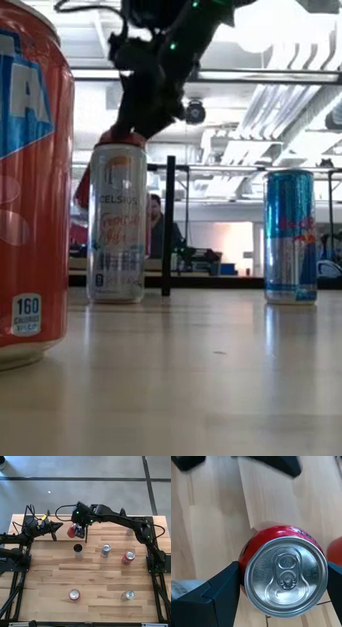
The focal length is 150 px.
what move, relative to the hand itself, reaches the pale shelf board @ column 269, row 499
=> Left by 0.016 m; up by 0.029 m; forward by 0.199 m.
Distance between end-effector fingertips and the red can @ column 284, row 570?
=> ~0.017 m.
